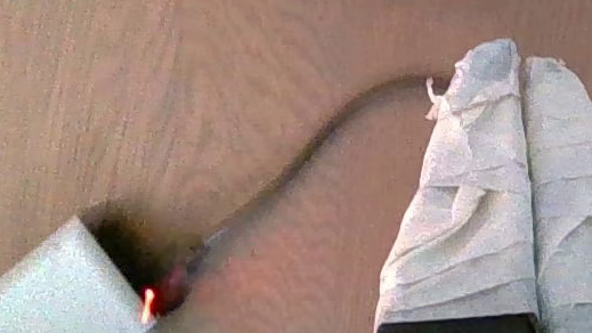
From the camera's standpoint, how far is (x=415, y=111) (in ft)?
1.892

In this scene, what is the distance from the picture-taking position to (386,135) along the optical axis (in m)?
0.585

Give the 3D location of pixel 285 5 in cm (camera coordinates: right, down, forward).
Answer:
(-0.7, -12.8, 59.0)

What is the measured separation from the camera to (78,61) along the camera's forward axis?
2.116 ft

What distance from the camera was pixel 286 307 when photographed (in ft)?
2.068

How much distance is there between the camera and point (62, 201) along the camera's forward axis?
0.670 metres

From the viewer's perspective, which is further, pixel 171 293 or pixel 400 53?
pixel 171 293

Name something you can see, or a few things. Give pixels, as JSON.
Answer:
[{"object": "dark cable", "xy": [329, 136]}]

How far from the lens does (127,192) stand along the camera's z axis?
65.2cm

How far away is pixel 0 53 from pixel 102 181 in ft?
0.446

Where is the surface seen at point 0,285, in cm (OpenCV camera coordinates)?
(-22.3, 9.0, 63.7)

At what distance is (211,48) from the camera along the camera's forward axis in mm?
612

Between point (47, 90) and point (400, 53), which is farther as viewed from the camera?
point (47, 90)

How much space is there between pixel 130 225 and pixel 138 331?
9.5 cm

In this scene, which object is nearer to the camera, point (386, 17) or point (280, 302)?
point (386, 17)

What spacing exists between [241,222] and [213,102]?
0.330 feet

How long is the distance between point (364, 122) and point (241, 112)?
10.0cm

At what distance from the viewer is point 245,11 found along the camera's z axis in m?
0.600
